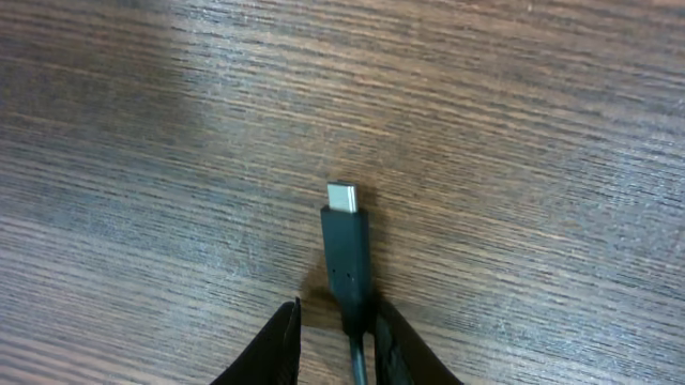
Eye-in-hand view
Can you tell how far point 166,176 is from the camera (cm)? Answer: 9.1 cm
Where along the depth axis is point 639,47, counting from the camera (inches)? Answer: 2.6 in
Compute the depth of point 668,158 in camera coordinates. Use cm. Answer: 7.2 cm
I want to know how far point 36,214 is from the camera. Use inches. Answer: 4.0 in
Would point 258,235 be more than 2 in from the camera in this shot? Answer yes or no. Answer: yes
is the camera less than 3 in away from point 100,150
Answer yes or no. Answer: no
